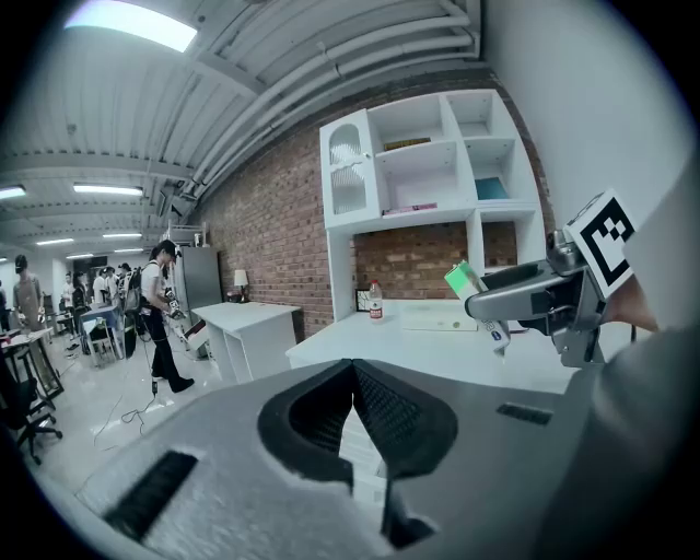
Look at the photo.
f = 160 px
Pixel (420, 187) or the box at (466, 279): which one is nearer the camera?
The box at (466, 279).
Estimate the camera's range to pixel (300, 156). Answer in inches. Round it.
50 inches.
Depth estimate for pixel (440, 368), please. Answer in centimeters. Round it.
40 centimeters.
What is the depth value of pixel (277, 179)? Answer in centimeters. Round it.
142 centimeters.
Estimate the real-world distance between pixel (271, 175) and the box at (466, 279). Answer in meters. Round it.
1.92 meters.
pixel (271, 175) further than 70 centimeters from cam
Yes.
